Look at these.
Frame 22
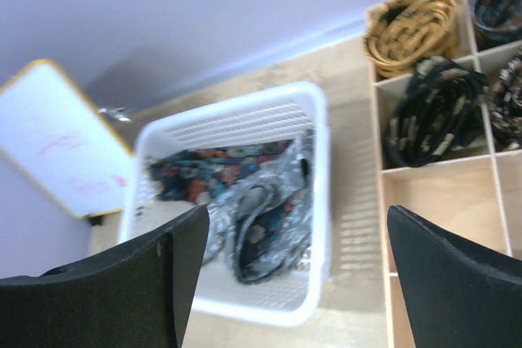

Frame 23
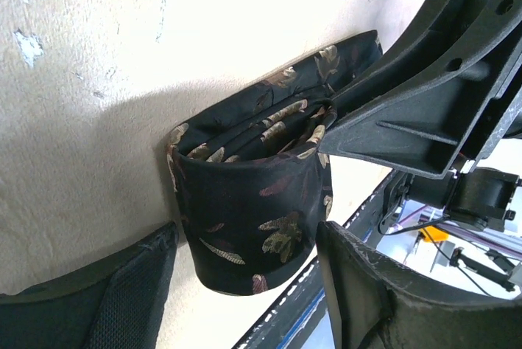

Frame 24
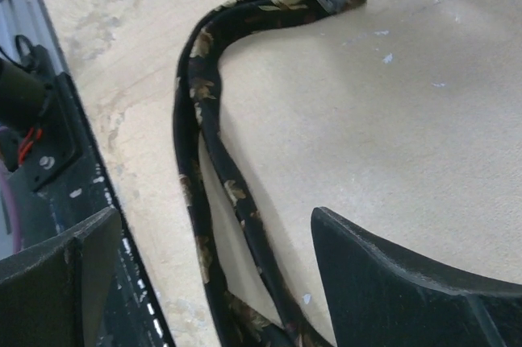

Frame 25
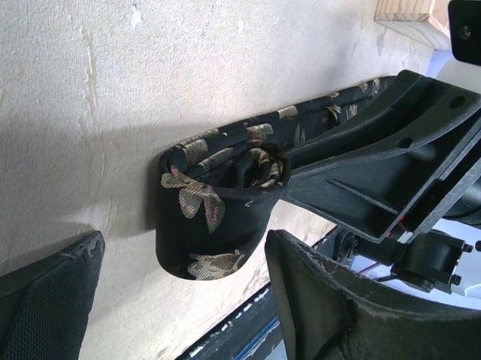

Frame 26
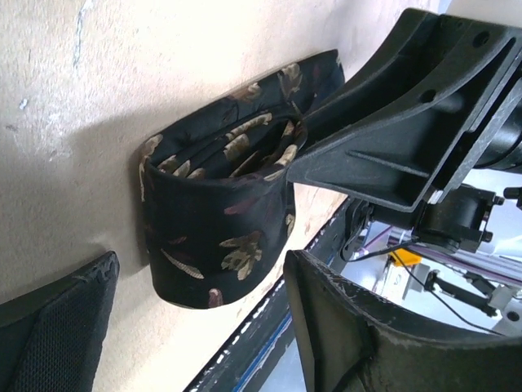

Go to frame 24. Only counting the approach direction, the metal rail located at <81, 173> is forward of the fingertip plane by 5.3 in.
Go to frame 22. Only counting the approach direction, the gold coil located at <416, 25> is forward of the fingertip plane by 11.1 in.
